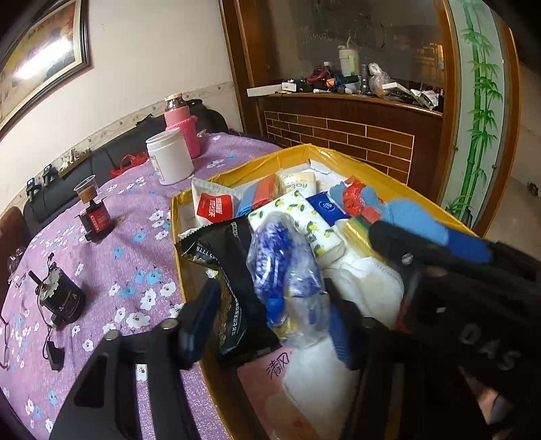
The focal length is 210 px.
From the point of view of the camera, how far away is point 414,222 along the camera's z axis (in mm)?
117

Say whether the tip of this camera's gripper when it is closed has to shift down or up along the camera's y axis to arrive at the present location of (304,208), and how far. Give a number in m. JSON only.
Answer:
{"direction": "up", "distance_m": 0.051}

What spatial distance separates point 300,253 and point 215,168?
35.0 cm

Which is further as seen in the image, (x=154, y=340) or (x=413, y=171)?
(x=413, y=171)

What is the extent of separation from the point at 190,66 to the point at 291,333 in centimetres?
194.3

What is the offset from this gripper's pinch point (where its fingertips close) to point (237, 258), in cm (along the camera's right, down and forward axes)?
(-2.4, -1.1, 2.6)

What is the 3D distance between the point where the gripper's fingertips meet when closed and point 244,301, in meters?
0.022

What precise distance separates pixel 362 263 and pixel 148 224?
30.9cm

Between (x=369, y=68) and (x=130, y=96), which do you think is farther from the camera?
(x=130, y=96)

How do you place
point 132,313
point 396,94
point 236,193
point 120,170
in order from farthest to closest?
point 120,170
point 396,94
point 236,193
point 132,313

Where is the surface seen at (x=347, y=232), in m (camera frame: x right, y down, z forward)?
(0.062, 0.003, 0.158)

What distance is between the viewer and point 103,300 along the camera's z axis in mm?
186

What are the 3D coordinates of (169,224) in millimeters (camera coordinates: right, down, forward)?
(-150, -5, 287)

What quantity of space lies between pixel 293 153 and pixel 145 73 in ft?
5.548

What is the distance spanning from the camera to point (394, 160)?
0.692 metres

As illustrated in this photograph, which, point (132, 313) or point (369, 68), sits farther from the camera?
point (369, 68)

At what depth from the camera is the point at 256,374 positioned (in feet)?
0.335

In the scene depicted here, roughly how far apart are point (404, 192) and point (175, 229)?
251 mm

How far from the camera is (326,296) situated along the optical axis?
4.03 inches

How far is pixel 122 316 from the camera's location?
0.167 metres

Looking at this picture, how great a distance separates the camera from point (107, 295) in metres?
0.193

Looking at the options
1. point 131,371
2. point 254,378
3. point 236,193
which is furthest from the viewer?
point 236,193

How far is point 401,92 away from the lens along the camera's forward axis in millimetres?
536

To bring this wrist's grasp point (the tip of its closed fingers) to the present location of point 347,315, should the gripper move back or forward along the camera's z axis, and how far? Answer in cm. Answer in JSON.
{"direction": "back", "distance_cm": 4.8}

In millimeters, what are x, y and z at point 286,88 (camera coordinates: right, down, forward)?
(94, -770, 964)

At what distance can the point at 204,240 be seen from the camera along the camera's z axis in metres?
0.174

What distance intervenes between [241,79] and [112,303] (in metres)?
1.667
